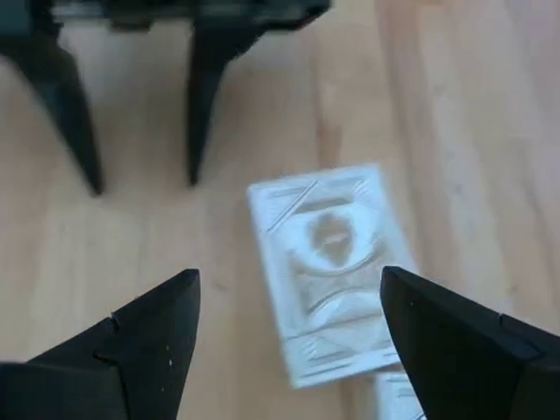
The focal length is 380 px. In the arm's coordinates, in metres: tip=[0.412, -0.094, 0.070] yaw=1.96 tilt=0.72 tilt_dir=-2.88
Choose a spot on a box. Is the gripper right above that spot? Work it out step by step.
Box: at (335, 272)
Spot straight below the gripper: (258, 310)
Gap right in the image ≈ 0.033 m
Gap up in the image ≈ 0.015 m
Image right, in the arm's axes = (cos(yaw), sin(yaw)) = (cos(1.96), sin(1.96)) = (-0.379, 0.925)
Image up, in the arm's axes = (-sin(yaw), cos(yaw)) = (-0.925, -0.379)
Move = gap right · image right + gap up · image up = 0.033 · (-0.379, 0.925) + 0.015 · (-0.925, -0.379) = (-0.026, 0.025) m
Target = tip + move = (0.412, -0.094) + (-0.026, 0.025) = (0.386, -0.069) m
Distance to move = √((-0.026)² + 0.025²) = 0.036 m
Lined up (within 0.02 m)? 0.036 ≥ 0.02, so no
